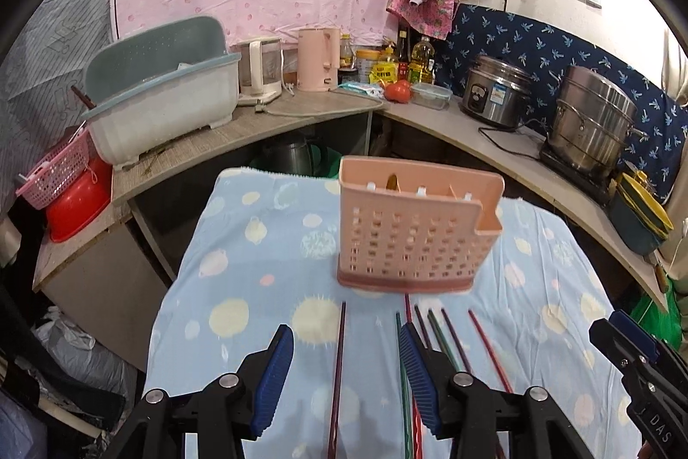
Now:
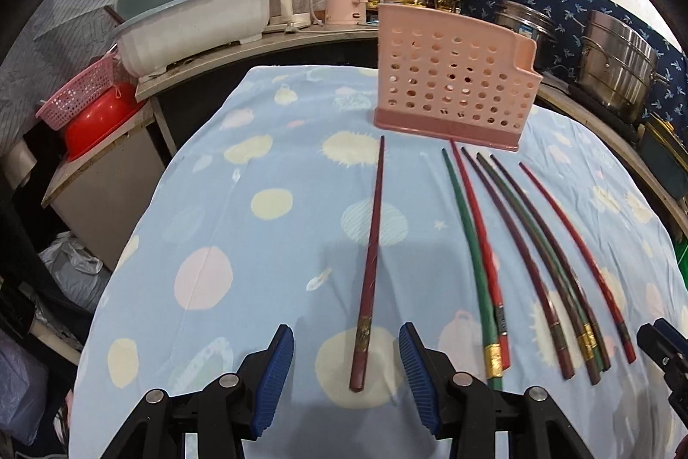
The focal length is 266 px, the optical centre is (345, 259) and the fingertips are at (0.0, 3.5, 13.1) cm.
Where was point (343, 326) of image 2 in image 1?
out of view
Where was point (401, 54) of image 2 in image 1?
[362, 229]
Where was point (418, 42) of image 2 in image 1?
[378, 220]
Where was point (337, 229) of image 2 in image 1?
[308, 405]
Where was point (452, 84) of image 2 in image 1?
[410, 252]
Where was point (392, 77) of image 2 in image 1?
[353, 248]
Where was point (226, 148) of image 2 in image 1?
[209, 311]
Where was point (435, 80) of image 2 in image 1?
[394, 250]
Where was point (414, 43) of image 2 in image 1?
[374, 221]
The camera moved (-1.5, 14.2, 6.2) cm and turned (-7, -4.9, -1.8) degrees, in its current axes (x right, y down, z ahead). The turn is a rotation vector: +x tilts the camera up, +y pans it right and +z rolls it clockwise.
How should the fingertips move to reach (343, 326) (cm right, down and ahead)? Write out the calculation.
Match in image 1: out of view, so can't triangulate
Depth ≈ 14.4 cm
Right of the camera = (x - centre x) × depth / focal length = (343 - 345) × 14.4 / 266 = -0.1 cm
Down from the camera = (y - centre y) × depth / focal length = (326 - 259) × 14.4 / 266 = 3.6 cm
Offset = (right, down, depth) - fingertips = (-0.1, 3.6, 14.4) - (0.0, 3.5, 13.1) = (-0.1, 0.1, 1.3) cm
If I closed now, would that point be between the fingertips? maybe
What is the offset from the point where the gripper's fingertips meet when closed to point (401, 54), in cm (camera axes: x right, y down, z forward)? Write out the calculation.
Match in image 1: (362, 229)
Lens distortion: too large to triangulate
Depth ≈ 20.0 cm
Right of the camera ≈ 5.6 cm
Down from the camera ≈ -20.2 cm
Offset = (right, down, depth) - fingertips = (5.6, -20.2, 20.0) - (0.0, 3.5, 13.1) = (5.6, -23.7, 6.9) cm
If I closed now, would that point be between the fingertips? no
